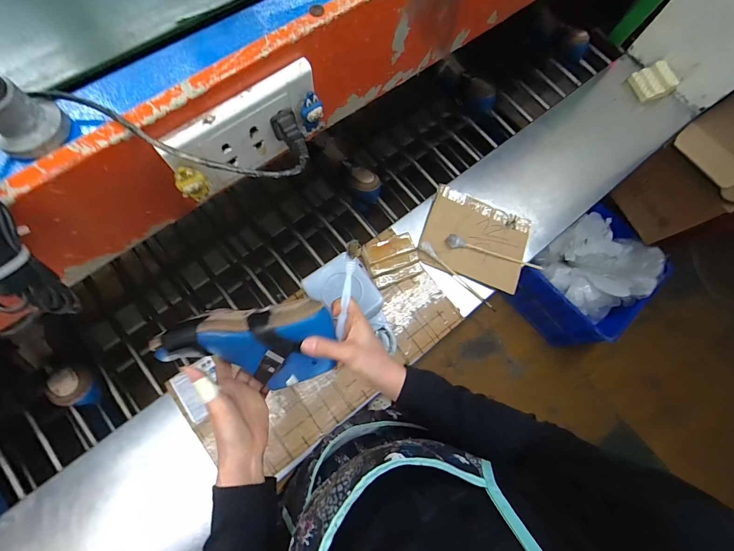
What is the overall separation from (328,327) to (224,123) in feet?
0.814

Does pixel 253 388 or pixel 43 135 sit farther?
pixel 253 388

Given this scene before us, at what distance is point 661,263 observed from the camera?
4.073ft

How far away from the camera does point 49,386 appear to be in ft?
1.842

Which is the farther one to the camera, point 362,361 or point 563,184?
point 563,184

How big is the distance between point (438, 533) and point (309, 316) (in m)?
0.239

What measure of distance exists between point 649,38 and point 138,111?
1160mm

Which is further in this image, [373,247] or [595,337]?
[595,337]

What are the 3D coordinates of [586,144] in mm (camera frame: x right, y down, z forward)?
(524, -313, 814)

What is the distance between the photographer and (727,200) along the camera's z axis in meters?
0.954

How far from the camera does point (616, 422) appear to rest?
1455 millimetres

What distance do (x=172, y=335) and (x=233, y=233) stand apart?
67.7 cm

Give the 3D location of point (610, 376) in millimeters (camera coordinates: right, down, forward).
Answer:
(1035, 431, 1446)

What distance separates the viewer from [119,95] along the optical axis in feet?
0.768

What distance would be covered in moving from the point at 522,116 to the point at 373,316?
0.674 metres

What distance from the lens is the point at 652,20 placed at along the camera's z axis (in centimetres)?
82.1

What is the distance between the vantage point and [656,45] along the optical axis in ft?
2.725

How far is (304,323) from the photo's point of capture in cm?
39.5

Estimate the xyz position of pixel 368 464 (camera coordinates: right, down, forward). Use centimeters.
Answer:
(0.1, 14.3, 25.8)

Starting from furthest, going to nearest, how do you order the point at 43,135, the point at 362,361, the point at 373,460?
the point at 362,361
the point at 373,460
the point at 43,135

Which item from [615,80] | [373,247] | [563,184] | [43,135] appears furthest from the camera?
[615,80]

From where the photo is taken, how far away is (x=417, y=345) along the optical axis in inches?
25.17

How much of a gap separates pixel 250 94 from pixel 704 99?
1.083 m
